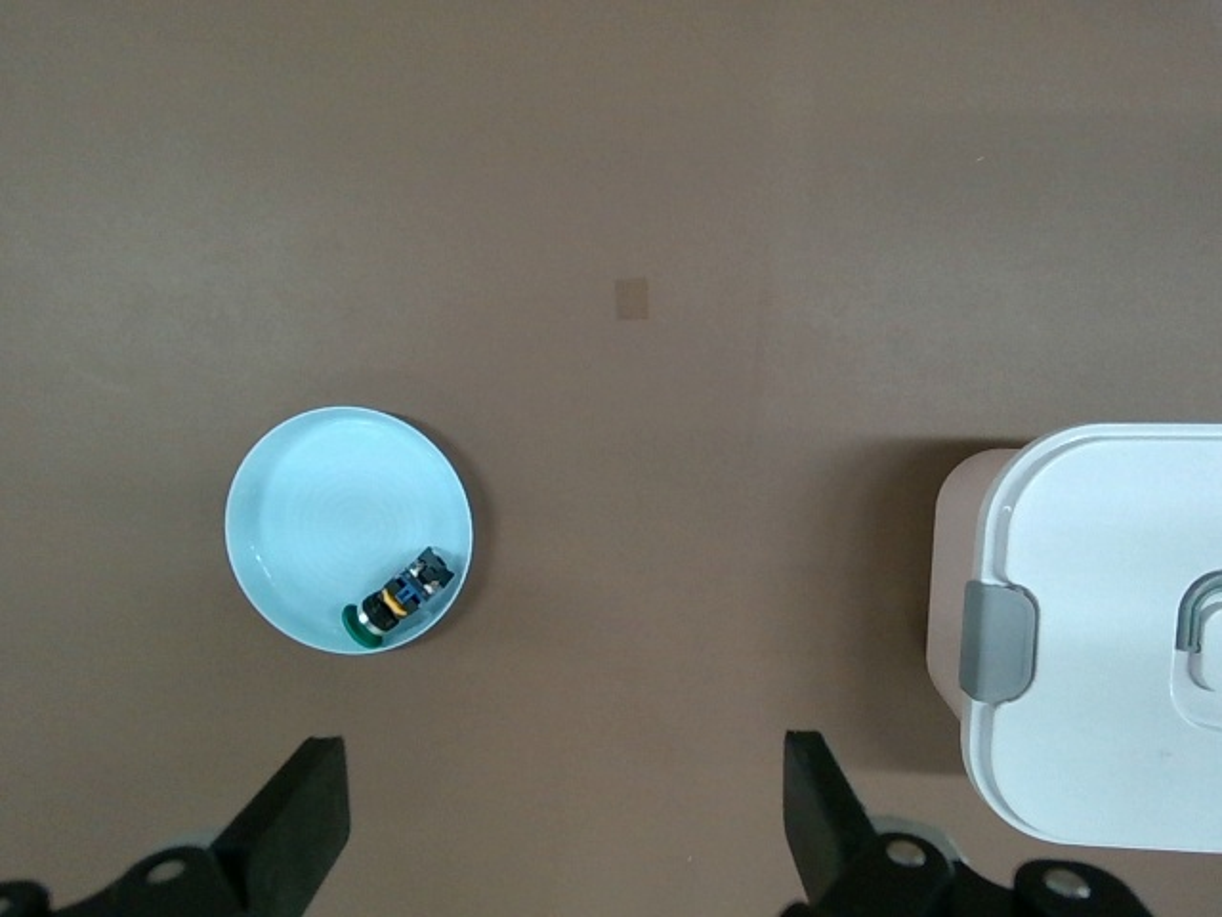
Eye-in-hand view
Q1. What distance separates the blue plate from the camera?
A1. The blue plate sits 22.0 inches from the camera.

Q2. Width of the blue plate please.
A2. From the image, the width of the blue plate is estimated at 7.3 inches.

